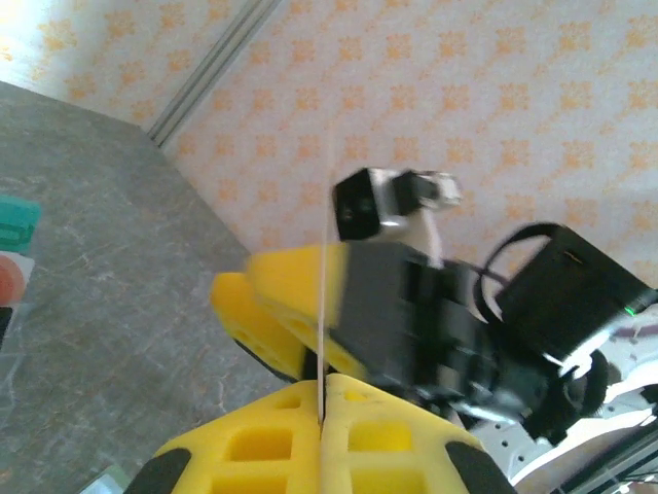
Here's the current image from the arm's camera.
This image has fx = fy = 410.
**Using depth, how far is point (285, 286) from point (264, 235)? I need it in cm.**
That's roughly 68.9 cm.

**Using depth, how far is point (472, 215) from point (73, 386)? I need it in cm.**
That's roughly 62.5 cm.

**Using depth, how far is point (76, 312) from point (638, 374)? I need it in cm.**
That's roughly 49.1 cm.

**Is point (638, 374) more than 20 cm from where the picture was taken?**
Yes

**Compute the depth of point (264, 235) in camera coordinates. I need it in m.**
Around 0.831 m.

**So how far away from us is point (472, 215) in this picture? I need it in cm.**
70.9 cm, roughly.

